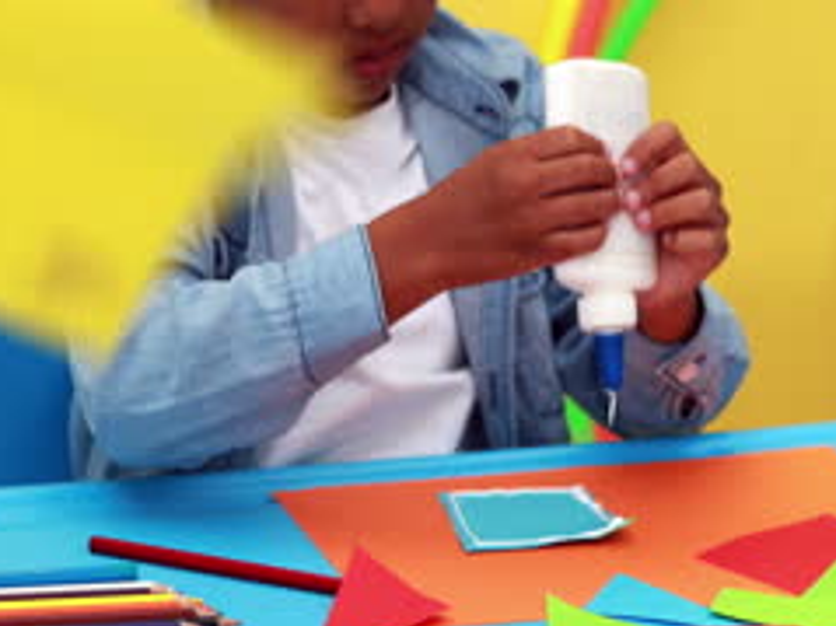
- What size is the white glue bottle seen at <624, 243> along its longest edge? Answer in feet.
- 0.6 ft
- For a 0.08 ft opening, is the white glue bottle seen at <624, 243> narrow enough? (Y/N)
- N
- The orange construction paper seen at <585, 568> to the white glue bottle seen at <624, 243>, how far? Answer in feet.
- 0.5 ft
